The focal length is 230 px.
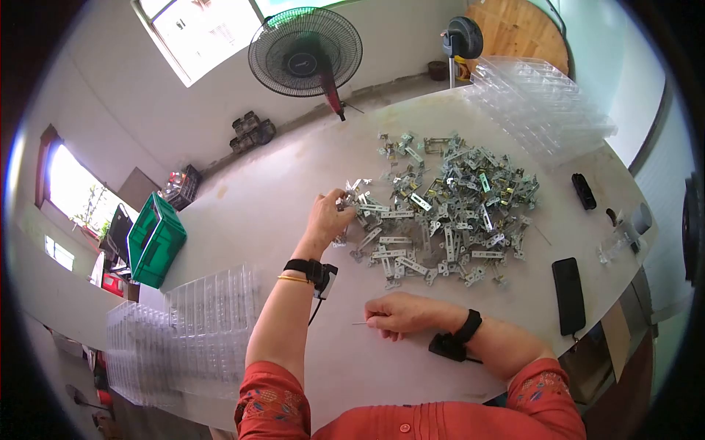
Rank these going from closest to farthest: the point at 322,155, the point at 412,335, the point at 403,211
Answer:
1. the point at 412,335
2. the point at 403,211
3. the point at 322,155

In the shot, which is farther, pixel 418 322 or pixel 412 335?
pixel 412 335

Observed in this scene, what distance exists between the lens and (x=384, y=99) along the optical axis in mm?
2005

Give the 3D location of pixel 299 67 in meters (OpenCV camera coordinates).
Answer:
(-0.209, -0.593, 0.663)

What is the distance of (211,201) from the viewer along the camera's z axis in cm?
76.8

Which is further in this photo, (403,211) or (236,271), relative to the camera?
(236,271)

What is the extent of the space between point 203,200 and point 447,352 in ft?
3.24

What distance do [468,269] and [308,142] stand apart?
2.211 feet

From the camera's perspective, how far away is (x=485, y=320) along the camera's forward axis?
1.003 feet

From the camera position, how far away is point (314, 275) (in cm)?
37.5

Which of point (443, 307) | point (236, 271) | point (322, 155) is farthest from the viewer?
point (322, 155)

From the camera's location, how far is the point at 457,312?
0.32m

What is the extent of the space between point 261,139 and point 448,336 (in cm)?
264.3

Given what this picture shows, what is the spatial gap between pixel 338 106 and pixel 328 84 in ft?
0.43

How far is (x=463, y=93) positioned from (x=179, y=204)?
10.026 feet

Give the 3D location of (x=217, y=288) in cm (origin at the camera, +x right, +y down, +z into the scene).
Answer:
(-38.3, 16.6, 52.2)

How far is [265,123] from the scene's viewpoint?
2.24m

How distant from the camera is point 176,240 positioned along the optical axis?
0.70 metres

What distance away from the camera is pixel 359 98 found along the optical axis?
6.892 feet

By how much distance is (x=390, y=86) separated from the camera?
2.13 metres

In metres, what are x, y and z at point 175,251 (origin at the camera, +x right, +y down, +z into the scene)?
(-0.748, 0.096, 0.710)

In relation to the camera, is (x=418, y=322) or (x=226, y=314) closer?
(x=418, y=322)

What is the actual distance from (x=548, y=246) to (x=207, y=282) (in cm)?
87.6
